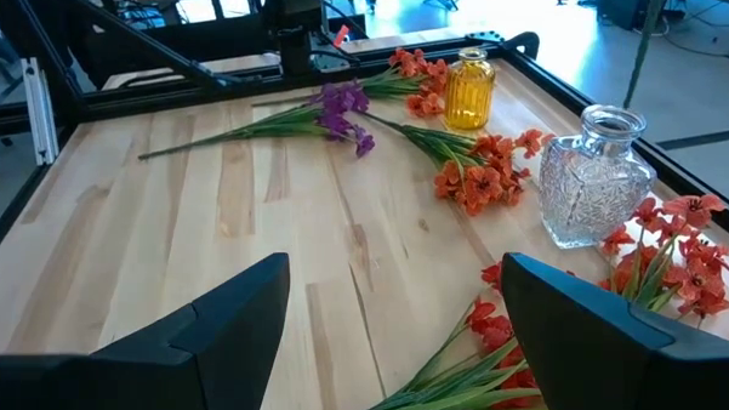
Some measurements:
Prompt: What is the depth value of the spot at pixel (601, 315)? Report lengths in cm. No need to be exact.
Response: 7 cm

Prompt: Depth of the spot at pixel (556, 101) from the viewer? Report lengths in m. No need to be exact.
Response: 0.58 m

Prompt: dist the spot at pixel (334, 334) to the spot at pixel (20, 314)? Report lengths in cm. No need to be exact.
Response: 29 cm

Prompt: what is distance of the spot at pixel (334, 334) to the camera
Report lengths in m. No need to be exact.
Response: 0.32 m

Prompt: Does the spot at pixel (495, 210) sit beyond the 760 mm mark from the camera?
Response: no

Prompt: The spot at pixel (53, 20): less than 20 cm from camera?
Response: no

